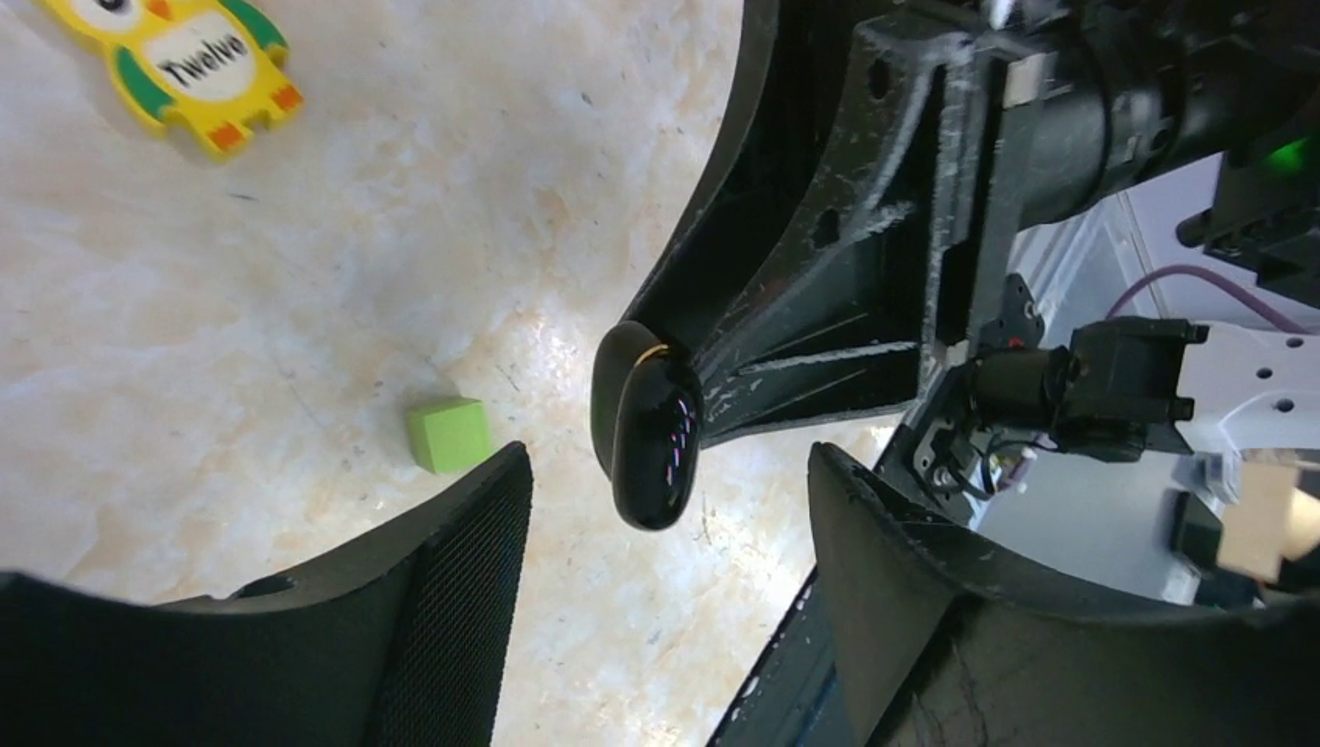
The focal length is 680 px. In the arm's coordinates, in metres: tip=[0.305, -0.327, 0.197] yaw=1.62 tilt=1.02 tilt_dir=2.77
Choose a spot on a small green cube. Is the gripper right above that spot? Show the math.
Small green cube: at (447, 424)
Where the gripper would land: (613, 451)
Error right in the picture ≈ -0.008 m
Error up in the picture ≈ 0.001 m
Picture right, in the arm's axes = (cos(yaw), sin(yaw)) = (cos(1.62), sin(1.62)) = (-0.049, 0.999)
Picture up, in the arm's axes = (-sin(yaw), cos(yaw)) = (-0.999, -0.049)
Move = error right × picture right + error up × picture up = -0.008 × (-0.049, 0.999) + 0.001 × (-0.999, -0.049) = (-0.001, -0.008) m
Target = tip + move = (0.305, -0.327) + (-0.001, -0.008) = (0.304, -0.335) m
Distance to move = √((-0.001)² + (-0.008)²) = 0.008 m
Lined up (within 0.02 m)? 0.008 < 0.02, so yes
